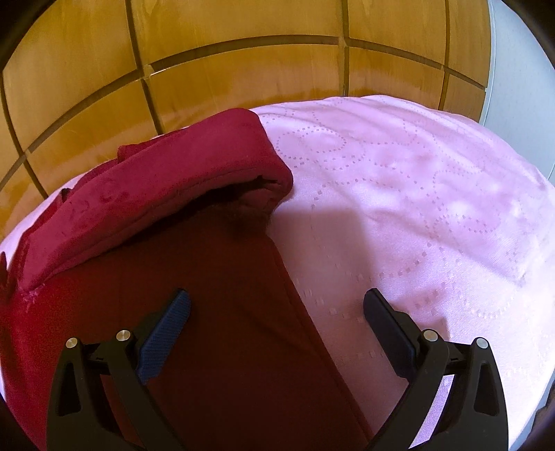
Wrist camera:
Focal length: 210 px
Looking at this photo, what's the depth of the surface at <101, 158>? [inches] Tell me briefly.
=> The surface at <101, 158> has a depth from the camera of 12.1 inches.
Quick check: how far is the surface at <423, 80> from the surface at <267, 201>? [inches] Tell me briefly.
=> The Euclidean distance from the surface at <423, 80> to the surface at <267, 201> measures 23.6 inches.
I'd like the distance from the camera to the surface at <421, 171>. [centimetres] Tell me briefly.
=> Seen from the camera, the surface at <421, 171> lies at a depth of 18.0 centimetres.
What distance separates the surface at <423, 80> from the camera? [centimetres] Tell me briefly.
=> Relative to the camera, the surface at <423, 80> sits at a depth of 36.1 centimetres.
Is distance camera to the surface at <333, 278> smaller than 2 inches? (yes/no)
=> no
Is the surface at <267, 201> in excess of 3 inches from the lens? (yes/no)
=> yes
